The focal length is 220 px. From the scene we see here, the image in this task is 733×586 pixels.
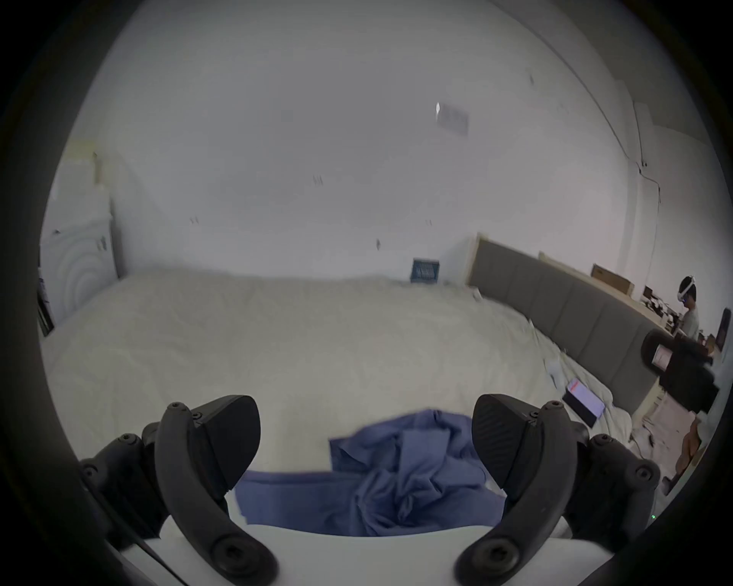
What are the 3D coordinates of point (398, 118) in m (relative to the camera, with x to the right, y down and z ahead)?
(0.128, -0.717, 0.686)

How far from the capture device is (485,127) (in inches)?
29.22

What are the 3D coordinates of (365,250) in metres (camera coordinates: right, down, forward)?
(-0.009, -0.176, 0.871)

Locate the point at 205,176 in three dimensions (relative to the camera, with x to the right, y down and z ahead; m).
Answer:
(-0.669, -0.487, 0.645)

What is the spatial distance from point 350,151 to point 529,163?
0.978 meters

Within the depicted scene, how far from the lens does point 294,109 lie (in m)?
0.604

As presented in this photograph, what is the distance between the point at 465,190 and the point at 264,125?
35.21 inches

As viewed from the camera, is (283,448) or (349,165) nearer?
(283,448)

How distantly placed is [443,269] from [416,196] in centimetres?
35.5

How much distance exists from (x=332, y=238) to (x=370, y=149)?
392 millimetres

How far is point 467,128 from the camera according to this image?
2.414ft

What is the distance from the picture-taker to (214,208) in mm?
704

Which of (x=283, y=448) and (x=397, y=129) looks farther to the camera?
(x=397, y=129)

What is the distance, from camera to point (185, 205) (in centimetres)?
66.8

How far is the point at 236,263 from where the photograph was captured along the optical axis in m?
0.796

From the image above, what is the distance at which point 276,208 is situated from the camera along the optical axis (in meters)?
0.757

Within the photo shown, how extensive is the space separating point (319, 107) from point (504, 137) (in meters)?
0.898

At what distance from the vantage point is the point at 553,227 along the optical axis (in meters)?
0.975

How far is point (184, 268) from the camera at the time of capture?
760 mm

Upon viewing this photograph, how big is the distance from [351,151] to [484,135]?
0.664 m
